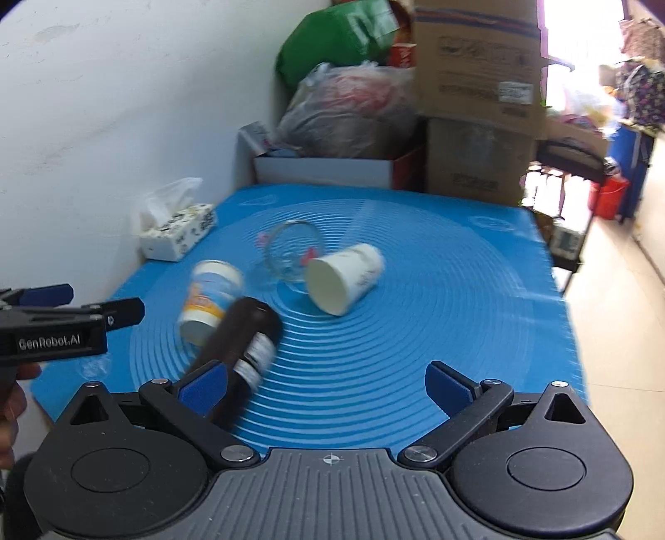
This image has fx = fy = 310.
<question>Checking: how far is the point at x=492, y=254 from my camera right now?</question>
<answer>44.7 cm.</answer>
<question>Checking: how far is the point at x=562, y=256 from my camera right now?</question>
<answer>64.7 cm.</answer>
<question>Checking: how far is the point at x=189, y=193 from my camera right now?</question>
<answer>52.2 cm.</answer>
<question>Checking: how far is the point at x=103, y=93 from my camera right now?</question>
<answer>32.8 cm.</answer>
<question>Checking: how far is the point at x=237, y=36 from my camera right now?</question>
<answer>56.4 cm.</answer>
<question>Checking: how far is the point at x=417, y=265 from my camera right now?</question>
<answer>43.5 cm.</answer>
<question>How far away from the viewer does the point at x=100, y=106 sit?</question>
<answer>33.2 cm.</answer>
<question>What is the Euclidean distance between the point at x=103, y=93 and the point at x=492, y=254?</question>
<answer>70.5 cm.</answer>
